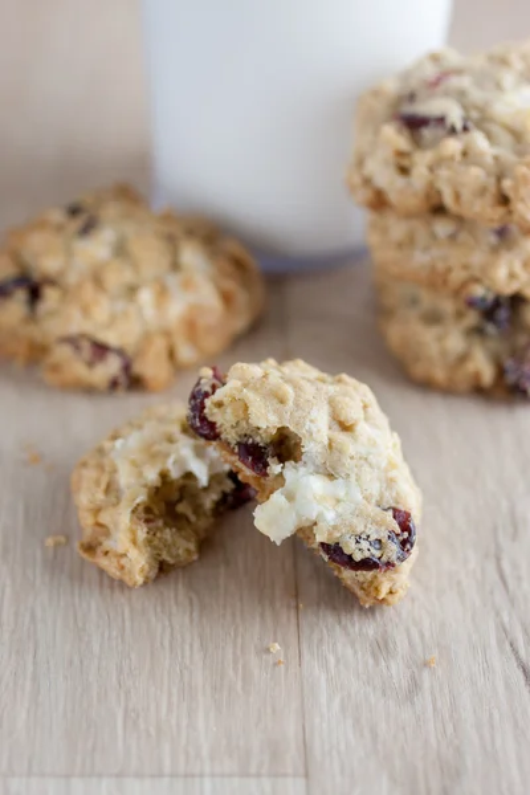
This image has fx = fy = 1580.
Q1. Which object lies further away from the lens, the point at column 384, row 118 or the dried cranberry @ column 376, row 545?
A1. point at column 384, row 118

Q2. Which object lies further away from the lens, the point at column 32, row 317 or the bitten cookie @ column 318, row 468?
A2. point at column 32, row 317

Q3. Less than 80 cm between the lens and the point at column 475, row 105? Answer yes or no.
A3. Yes.

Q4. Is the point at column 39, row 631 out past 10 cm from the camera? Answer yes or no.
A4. Yes.

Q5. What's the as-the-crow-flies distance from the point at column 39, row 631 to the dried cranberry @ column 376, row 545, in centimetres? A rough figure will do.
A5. 7

